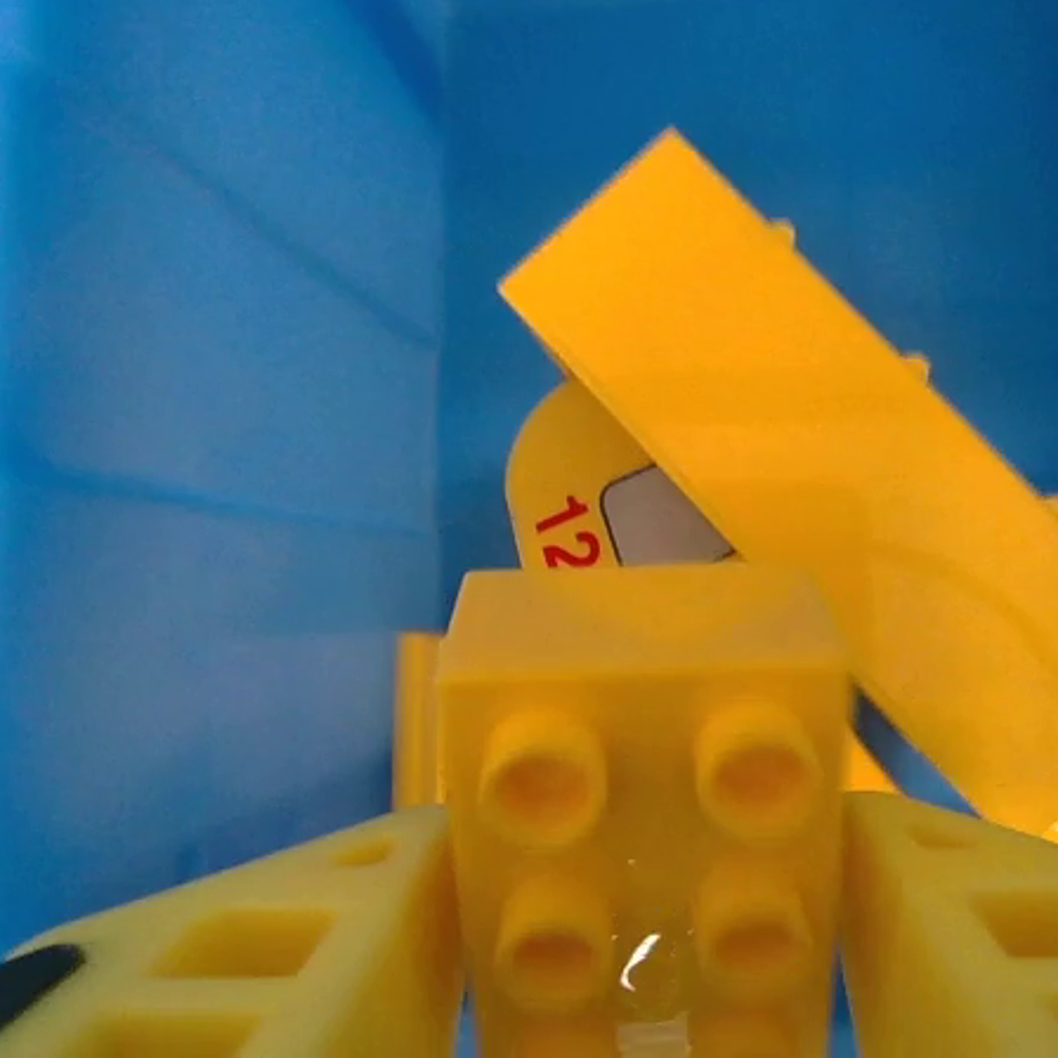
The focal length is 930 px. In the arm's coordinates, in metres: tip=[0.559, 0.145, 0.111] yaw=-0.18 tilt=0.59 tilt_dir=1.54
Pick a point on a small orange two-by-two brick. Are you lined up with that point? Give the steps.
Small orange two-by-two brick: at (643, 707)
Spot straight below the gripper: (651, 841)
Error right in the image ≈ 0.002 m
Error up in the image ≈ 0.016 m
Image right, in the arm's axes = (cos(yaw), sin(yaw)) = (cos(-0.18), sin(-0.18)) = (0.984, -0.179)
Image up, in the arm's axes = (-sin(yaw), cos(yaw)) = (0.179, 0.984)
Move = error right · image right + error up · image up = 0.002 · (0.984, -0.179) + 0.016 · (0.179, 0.984) = (0.005, 0.015) m
Target = tip + move = (0.559, 0.145) + (0.005, 0.015) = (0.564, 0.160) m
Length of the move = √(0.005² + 0.015²) = 0.016 m
Lined up (within 0.02 m)? 0.016 < 0.02, so yes
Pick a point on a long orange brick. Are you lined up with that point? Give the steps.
Long orange brick: at (853, 492)
Spot straight below the gripper: (651, 841)
Error right in the image ≈ 0.025 m
Error up in the image ≈ 0.037 m
Image right, in the arm's axes = (cos(yaw), sin(yaw)) = (cos(-0.18), sin(-0.18)) = (0.984, -0.179)
Image up, in the arm's axes = (-sin(yaw), cos(yaw)) = (0.179, 0.984)
Move = error right · image right + error up · image up = 0.025 · (0.984, -0.179) + 0.037 · (0.179, 0.984) = (0.031, 0.032) m
Target = tip + move = (0.559, 0.145) + (0.031, 0.032) = (0.590, 0.177) m
Length of the move = √(0.031² + 0.032²) = 0.045 m
Lined up (within 0.02 m)? 0.045 ≥ 0.02, so no
